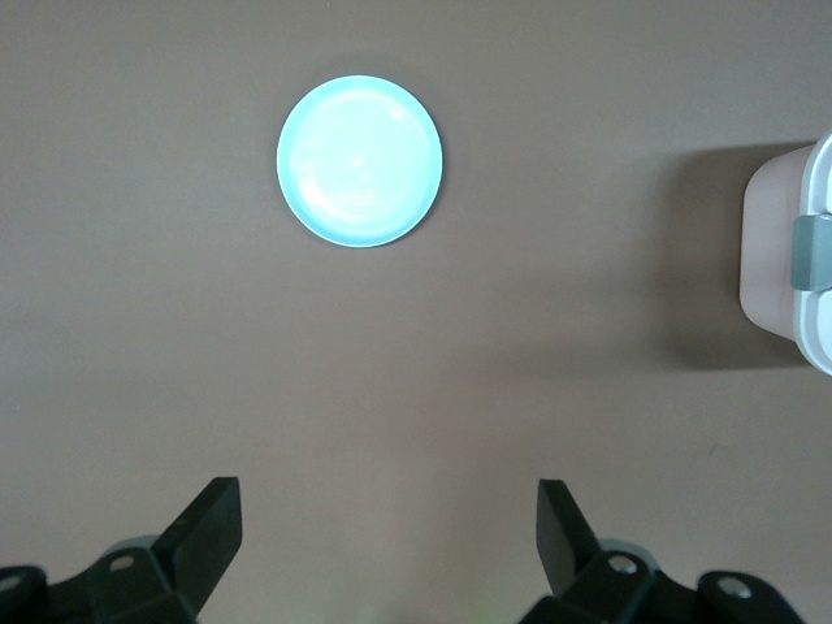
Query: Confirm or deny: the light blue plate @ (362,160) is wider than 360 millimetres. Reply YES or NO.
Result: NO
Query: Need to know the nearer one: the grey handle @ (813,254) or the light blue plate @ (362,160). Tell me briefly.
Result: The grey handle.
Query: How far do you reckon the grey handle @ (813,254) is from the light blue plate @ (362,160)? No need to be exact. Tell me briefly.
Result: Around 441 millimetres.
